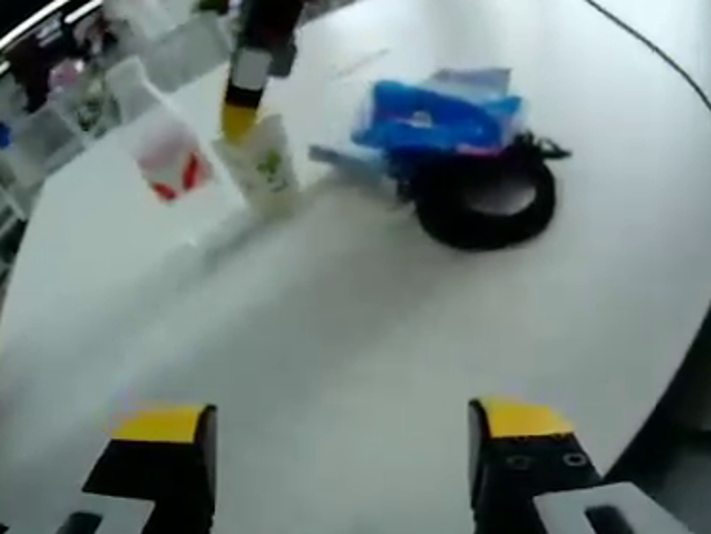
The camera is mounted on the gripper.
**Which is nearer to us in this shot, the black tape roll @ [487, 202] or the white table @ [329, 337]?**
The white table.

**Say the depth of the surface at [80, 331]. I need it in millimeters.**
323mm.

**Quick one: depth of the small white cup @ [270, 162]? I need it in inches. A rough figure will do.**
13in.

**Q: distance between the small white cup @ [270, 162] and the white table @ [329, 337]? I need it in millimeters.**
158mm.

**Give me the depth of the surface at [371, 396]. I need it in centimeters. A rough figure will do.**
21cm.

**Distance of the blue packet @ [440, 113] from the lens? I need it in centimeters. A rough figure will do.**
32cm.

